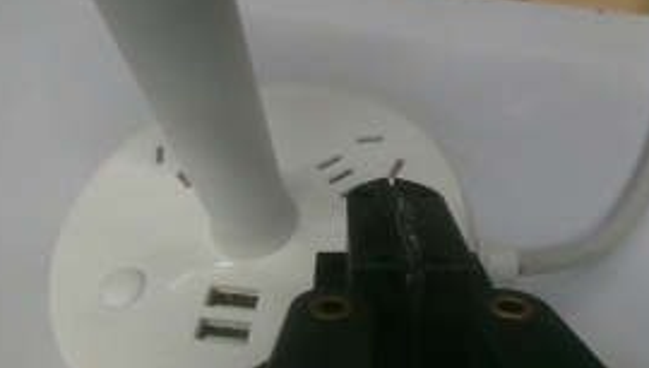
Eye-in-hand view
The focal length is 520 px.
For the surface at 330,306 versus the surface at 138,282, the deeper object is the surface at 138,282.
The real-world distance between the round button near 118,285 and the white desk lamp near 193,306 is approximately 2.2 cm.
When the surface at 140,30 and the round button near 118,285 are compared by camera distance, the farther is the round button near 118,285.
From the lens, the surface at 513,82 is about 20.8 cm away.
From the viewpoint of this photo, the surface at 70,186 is 20.0 cm away.
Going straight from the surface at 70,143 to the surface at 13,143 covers 2.6 cm.
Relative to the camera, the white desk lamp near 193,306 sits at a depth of 13.0 cm.
